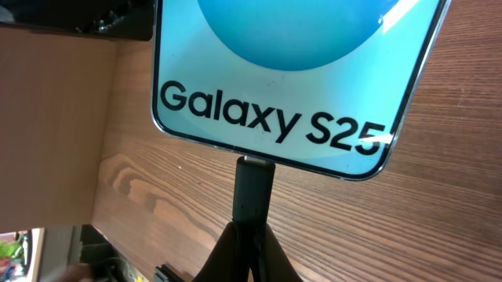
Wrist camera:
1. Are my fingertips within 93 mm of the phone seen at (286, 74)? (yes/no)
Yes
